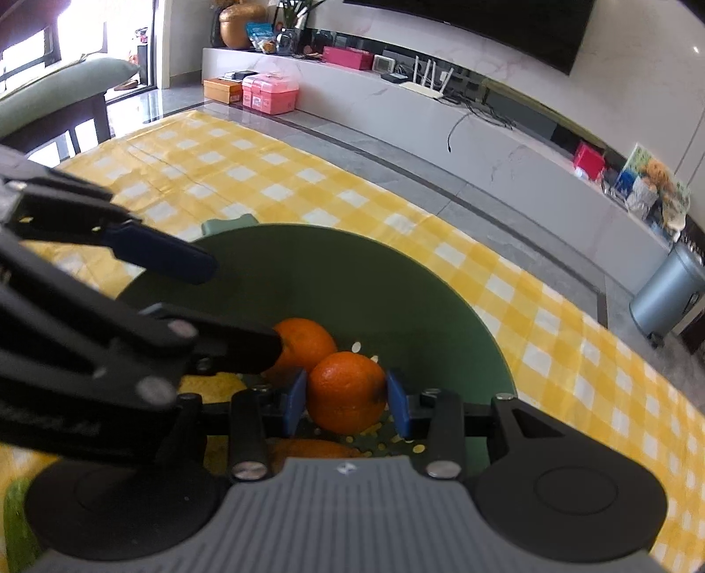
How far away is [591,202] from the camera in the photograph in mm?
1060

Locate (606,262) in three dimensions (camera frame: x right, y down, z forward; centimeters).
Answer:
(114.7, -15.7, 113.9)

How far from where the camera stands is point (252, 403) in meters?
0.092

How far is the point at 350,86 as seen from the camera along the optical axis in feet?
4.581

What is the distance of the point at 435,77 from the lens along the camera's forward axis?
131.5cm

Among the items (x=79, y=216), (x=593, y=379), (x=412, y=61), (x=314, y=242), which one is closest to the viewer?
(x=79, y=216)

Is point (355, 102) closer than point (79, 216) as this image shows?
No

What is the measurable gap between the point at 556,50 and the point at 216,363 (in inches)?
62.51

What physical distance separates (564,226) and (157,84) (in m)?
2.786

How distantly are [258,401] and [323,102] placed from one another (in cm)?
179.0

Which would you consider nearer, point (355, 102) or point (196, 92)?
point (355, 102)

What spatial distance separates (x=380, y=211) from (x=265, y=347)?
271 millimetres

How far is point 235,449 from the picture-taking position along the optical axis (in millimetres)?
65

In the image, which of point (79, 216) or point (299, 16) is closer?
point (79, 216)

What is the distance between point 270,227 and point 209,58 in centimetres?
243.4

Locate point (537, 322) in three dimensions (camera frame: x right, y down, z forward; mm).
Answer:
(183, 24, 284)

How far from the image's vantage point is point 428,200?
1.203 m

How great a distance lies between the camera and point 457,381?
0.545 feet

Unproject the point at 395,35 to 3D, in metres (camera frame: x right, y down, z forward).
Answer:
(0.242, -1.361, 1.311)

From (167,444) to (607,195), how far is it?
1546mm

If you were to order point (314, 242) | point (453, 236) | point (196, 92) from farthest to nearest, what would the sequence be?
point (196, 92)
point (453, 236)
point (314, 242)

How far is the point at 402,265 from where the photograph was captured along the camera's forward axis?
0.592 ft

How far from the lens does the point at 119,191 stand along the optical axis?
0.300m
